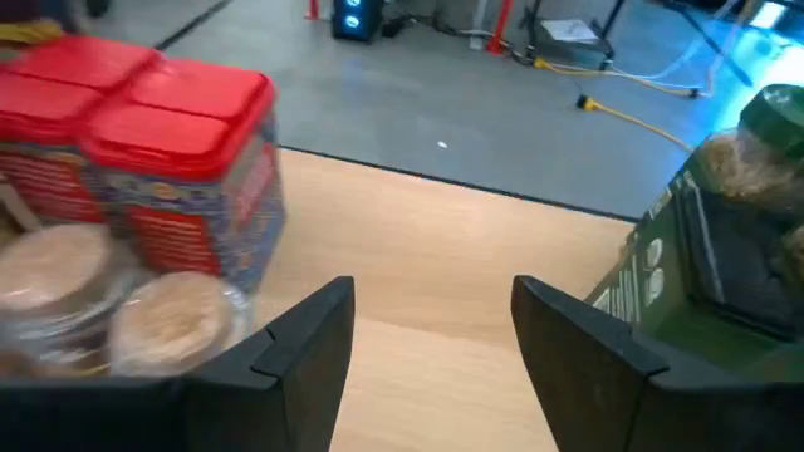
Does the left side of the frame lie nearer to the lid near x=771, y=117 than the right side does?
no
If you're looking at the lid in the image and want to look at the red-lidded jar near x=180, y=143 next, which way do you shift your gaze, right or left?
left
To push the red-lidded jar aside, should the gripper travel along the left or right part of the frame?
left
